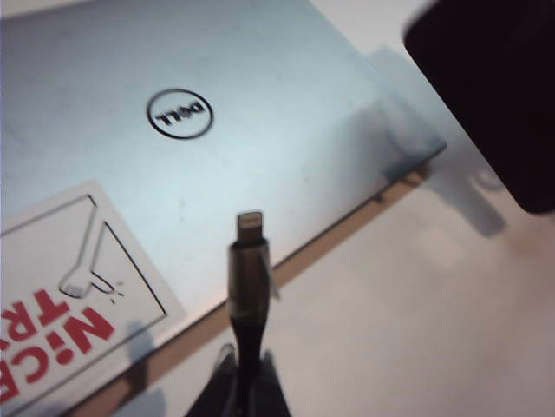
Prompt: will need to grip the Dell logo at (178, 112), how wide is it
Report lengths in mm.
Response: 40 mm.

